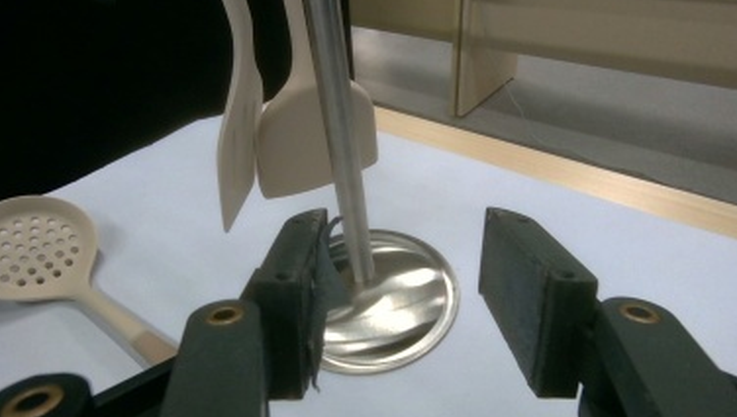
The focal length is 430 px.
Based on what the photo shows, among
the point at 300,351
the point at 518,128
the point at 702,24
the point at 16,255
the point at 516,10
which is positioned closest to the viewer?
the point at 300,351

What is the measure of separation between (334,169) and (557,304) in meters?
0.209

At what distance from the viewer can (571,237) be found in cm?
37.7

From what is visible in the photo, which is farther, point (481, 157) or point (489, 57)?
point (489, 57)

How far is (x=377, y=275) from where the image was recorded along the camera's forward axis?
0.352 m

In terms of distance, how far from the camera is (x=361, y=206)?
286mm

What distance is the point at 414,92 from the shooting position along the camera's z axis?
2.152 m

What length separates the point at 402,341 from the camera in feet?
0.995

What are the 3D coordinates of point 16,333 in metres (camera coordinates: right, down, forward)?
(-0.279, 0.100, 0.334)

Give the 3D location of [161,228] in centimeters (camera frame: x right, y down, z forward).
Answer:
(-20.7, 2.0, 42.6)

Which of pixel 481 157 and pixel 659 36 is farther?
pixel 659 36

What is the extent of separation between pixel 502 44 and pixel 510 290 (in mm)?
1775

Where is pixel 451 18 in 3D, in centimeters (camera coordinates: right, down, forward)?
(33.9, -77.1, 173.1)

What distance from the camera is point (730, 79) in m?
1.285

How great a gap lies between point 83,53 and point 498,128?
1.535 m

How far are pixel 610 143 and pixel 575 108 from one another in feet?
1.032

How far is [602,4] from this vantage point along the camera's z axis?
1.374 meters

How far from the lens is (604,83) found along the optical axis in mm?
2114

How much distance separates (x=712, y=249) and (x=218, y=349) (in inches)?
16.80

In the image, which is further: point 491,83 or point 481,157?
point 491,83

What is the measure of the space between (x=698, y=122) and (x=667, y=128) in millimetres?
145

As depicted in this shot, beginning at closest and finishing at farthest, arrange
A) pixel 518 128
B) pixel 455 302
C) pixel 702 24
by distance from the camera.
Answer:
1. pixel 455 302
2. pixel 702 24
3. pixel 518 128

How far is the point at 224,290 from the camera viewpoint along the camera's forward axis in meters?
0.358
